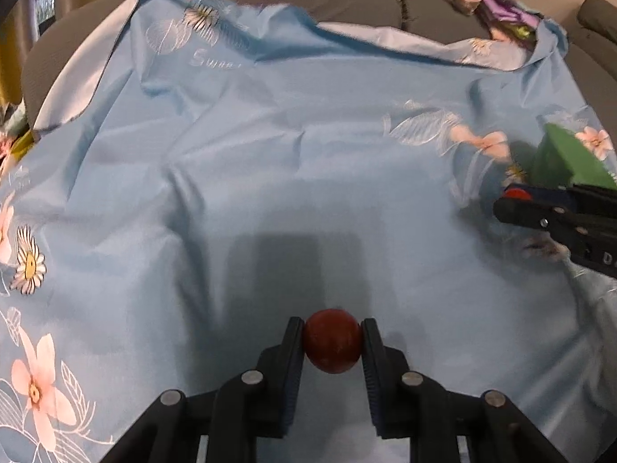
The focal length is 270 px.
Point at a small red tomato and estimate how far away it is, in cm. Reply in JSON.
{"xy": [331, 333], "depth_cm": 10.4}
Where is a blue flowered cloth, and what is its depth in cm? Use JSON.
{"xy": [252, 168], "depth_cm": 19.7}
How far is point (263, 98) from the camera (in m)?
0.240
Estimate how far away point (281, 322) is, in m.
0.154
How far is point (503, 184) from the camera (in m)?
0.216
